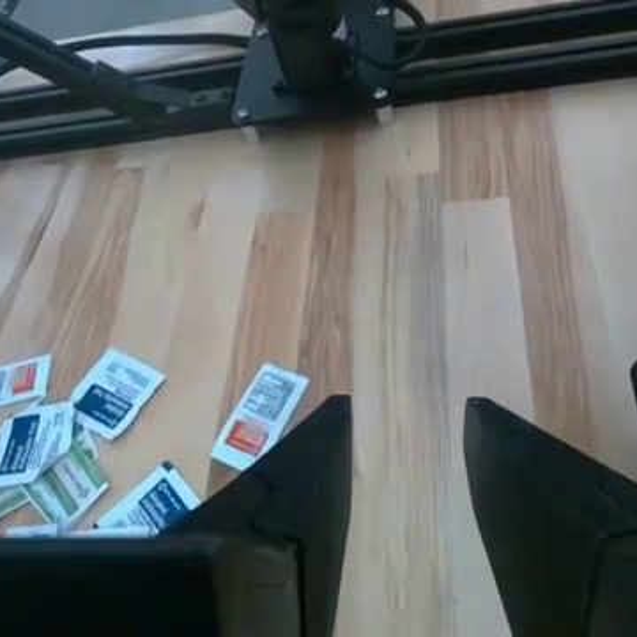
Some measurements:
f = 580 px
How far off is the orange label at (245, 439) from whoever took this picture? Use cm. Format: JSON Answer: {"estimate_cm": 31.9}
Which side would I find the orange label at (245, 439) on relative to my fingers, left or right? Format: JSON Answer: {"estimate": "left"}
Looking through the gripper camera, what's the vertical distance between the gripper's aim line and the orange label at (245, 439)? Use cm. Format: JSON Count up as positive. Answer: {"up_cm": -11.8}
